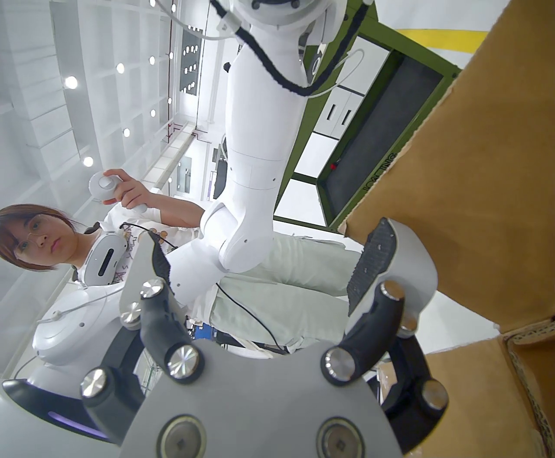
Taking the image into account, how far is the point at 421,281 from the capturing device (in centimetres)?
7.4

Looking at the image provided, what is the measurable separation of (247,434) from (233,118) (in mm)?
216

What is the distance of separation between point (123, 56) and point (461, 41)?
6.260 metres

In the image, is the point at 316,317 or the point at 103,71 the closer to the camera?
the point at 316,317

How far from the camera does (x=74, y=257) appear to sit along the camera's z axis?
595 mm

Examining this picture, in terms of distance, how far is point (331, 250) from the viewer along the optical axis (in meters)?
0.694

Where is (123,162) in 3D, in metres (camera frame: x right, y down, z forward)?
(-3.904, -1.550, 5.478)

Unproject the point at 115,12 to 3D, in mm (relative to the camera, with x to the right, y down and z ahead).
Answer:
(-3176, -4329, 3851)

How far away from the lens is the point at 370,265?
88 millimetres

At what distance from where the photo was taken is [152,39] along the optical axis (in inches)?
194.88

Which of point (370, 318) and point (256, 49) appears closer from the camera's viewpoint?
point (370, 318)

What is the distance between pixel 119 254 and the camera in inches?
23.46

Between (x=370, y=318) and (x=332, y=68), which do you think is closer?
(x=370, y=318)

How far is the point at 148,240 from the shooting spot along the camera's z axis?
10.7cm

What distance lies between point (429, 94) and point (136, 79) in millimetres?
6637

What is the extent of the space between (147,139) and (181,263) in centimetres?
699.3

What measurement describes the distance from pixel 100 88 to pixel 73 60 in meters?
0.750

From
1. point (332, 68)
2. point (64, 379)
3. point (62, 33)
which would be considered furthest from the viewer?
point (62, 33)

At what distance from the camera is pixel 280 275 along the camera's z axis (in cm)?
64.4

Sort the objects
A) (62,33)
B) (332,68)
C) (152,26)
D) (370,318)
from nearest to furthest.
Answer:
(370,318) → (332,68) → (62,33) → (152,26)

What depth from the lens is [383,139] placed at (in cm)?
68.4

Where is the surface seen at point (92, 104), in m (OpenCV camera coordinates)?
(-3.724, -2.448, 4.141)

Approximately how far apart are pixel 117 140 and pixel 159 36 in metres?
2.991
